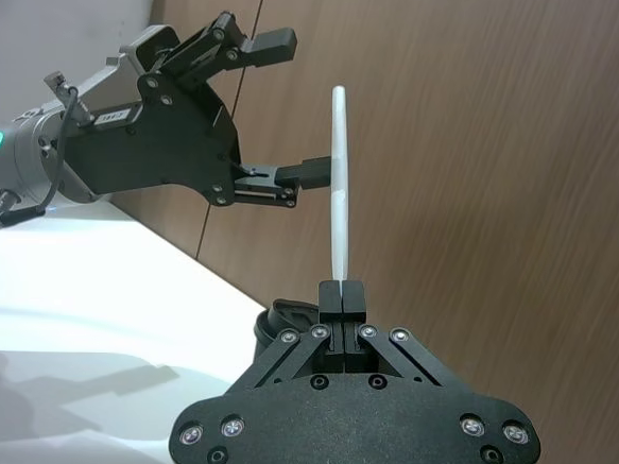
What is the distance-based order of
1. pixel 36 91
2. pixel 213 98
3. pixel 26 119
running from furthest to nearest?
pixel 36 91 > pixel 26 119 > pixel 213 98

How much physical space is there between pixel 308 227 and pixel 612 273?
1.171 ft

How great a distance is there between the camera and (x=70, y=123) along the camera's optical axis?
235mm

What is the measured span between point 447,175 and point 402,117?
0.096 m

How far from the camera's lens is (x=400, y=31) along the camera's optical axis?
1.703 feet

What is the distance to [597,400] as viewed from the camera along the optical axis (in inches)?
14.30

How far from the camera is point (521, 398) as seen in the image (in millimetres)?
402

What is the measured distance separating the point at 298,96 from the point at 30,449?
52.5cm

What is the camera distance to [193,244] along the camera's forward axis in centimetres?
82.0

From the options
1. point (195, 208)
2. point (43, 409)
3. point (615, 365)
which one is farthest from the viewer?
point (195, 208)

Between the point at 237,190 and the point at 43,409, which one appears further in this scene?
the point at 43,409

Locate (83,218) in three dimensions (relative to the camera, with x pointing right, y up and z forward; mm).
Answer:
(-467, 29, 860)

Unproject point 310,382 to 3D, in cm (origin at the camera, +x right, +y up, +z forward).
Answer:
(0.0, -4.4, 12.3)

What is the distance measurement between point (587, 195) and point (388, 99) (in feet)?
0.828

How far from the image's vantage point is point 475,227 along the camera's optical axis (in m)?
0.442

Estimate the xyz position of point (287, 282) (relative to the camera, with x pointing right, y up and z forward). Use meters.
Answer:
(-0.033, -0.075, 0.615)

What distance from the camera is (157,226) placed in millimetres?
923

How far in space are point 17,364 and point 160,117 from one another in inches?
11.34

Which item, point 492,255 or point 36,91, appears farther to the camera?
point 36,91

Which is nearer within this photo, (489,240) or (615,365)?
(615,365)

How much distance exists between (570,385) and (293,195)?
32.0cm

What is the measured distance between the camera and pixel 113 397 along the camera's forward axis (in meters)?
0.357

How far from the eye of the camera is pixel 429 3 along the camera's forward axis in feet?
1.628
